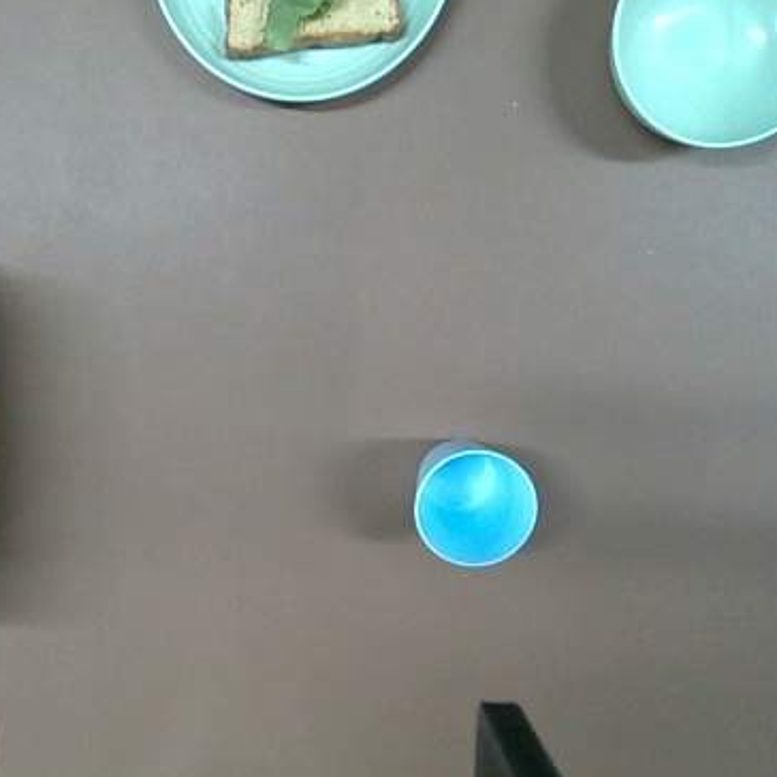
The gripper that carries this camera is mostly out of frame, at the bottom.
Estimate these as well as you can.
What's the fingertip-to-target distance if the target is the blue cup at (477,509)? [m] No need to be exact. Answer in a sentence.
The separation between the fingertips and the blue cup at (477,509) measures 0.44m.
